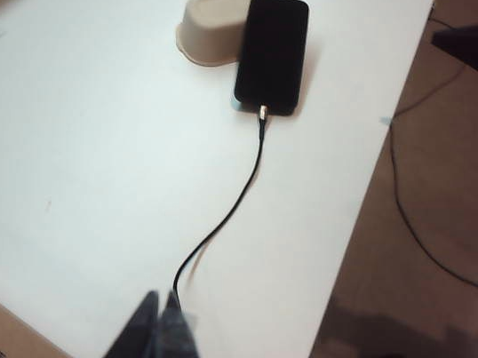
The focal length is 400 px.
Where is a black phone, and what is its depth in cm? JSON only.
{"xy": [271, 58], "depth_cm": 51.4}
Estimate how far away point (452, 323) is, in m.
1.038
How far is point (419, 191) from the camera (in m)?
1.272
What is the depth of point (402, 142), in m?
1.388
